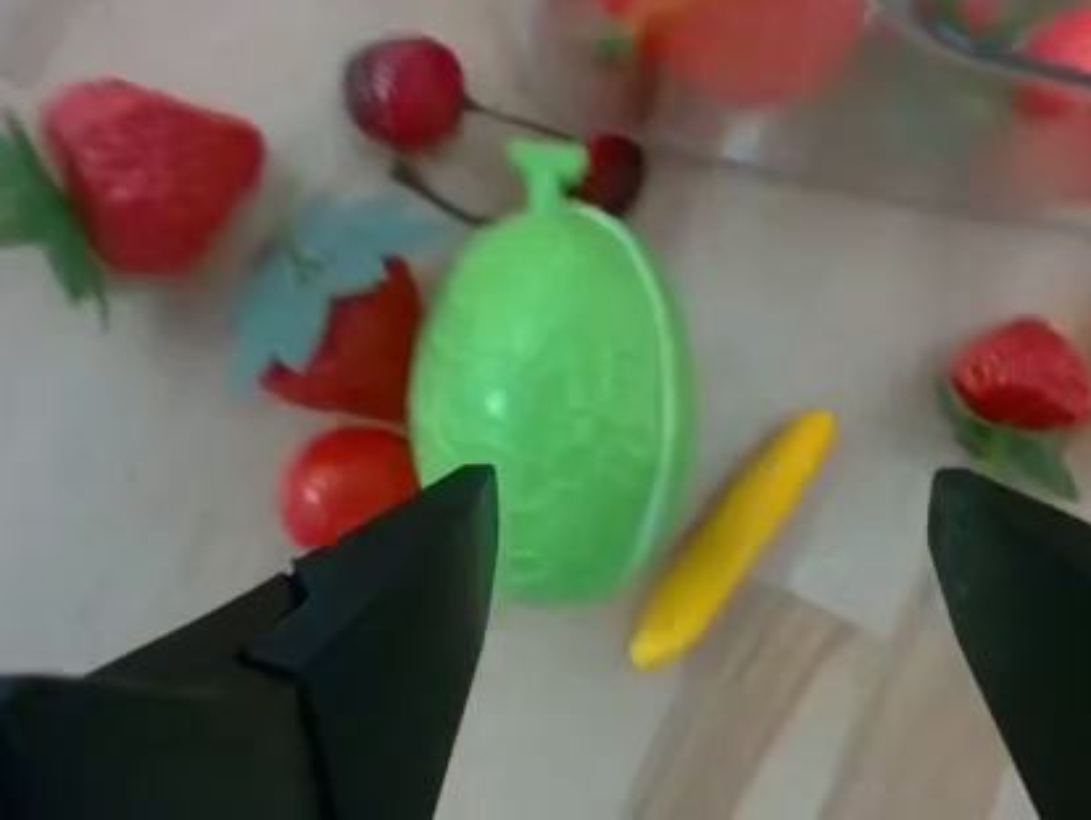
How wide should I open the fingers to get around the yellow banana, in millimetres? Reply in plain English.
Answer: Side to side, the width of the yellow banana is about 14 millimetres.
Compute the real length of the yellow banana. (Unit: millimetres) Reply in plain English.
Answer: Measured end to end, the yellow banana is approximately 67 millimetres.
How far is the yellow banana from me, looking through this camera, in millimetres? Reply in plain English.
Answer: The yellow banana sits 180 millimetres from the camera.
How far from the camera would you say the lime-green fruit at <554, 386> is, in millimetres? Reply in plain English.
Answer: Looking through the camera, the lime-green fruit at <554, 386> is about 136 millimetres away.
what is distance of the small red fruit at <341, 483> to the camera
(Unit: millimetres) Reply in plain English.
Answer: The small red fruit at <341, 483> has a depth from the camera of 145 millimetres.
